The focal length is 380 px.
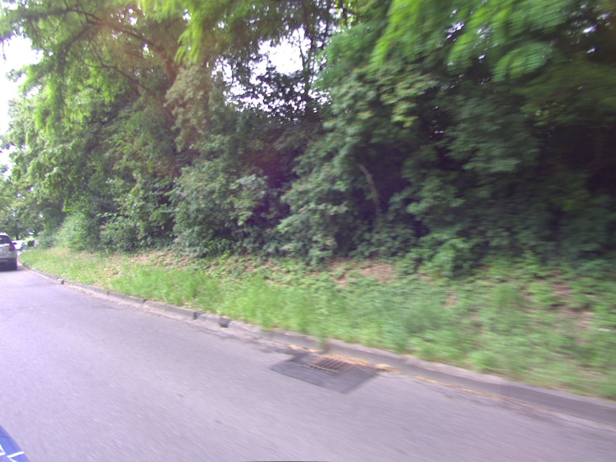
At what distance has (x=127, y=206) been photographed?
14.4 meters

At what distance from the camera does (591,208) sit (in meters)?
5.47

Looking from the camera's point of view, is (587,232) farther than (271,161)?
No

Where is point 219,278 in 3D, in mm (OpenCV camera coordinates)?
(-1907, 983, 8141)

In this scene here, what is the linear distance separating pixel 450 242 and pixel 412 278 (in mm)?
792

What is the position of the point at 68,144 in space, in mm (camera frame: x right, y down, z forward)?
(-10095, -3547, 15665)

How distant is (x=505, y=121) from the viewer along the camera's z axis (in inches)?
198

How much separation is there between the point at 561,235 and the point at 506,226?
2.79 feet

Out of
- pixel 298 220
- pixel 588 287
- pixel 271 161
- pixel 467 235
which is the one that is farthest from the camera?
pixel 271 161

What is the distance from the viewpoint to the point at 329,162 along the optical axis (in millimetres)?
7020

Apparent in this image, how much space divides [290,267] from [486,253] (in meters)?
3.59

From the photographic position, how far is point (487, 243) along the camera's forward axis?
6068 millimetres

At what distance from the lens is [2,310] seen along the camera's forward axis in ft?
24.6

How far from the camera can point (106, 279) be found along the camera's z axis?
10.7 metres

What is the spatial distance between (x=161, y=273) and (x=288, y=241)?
331cm

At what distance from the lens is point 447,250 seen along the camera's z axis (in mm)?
5834

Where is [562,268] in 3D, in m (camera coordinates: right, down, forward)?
(3.34, 0.48, 5.24)

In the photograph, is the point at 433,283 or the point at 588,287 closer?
the point at 588,287

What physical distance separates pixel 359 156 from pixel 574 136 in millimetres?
3085

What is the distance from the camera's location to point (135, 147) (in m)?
13.5

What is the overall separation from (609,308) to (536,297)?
69 cm

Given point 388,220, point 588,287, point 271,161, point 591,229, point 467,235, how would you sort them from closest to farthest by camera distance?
1. point 588,287
2. point 591,229
3. point 467,235
4. point 388,220
5. point 271,161

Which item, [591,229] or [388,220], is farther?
[388,220]
